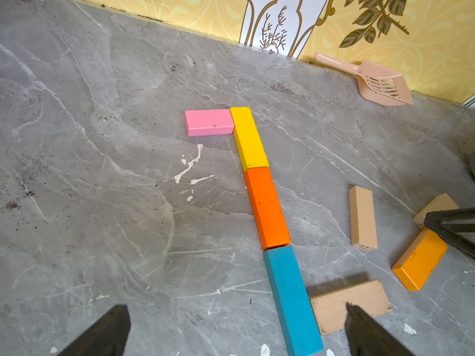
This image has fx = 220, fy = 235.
(1) Quick one: in the hand's frame, is the yellow wooden bar at (249, 138) up or down from the tool line, and how far? Tell me briefly.
Solution: Should be 1.8 cm up.
(2) Where's the pink wooden bar at (209, 121) relative to you, gripper frame, all three ways? Answer in a sentence.
Solution: The fingertips need to go 2.9 cm left, 3.6 cm up and 22.7 cm forward.
(3) Tell me whether the jaws would still fall short of the lone tan bar at (361, 218) once pushed 30 cm along their axis.
Solution: No.
(4) Tell me the distance from the camera to the yellow wooden bar at (249, 138). Tell me briefly.
Solution: It's 28.5 cm away.
(5) Is the yellow wooden bar at (249, 138) leftwards compared to the claw?
Solution: No.
